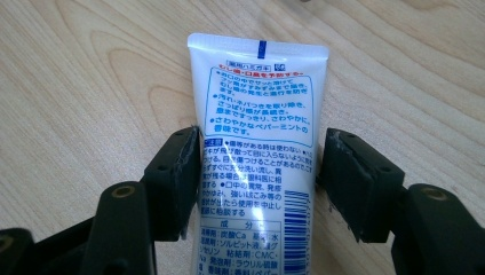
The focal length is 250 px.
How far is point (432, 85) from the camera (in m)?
0.113
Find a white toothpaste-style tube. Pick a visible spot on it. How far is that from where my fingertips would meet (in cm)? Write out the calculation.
Where the fingertips would meet: at (261, 152), depth ≈ 11.2 cm
White toothpaste-style tube: at (257, 78), depth ≈ 10.2 cm
Forward = object depth - fingertip depth = 10.2 - 11.2 = -1.0 cm
Right of the fingertips ≈ -0.2 cm
Down from the fingertips ≈ -3.1 cm
Distance = √(forward² + right² + down²) = √((-1.0)² + (-0.2)² + (-3.1)²) = 3.3 cm
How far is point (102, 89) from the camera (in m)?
0.119
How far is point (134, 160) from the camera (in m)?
0.113
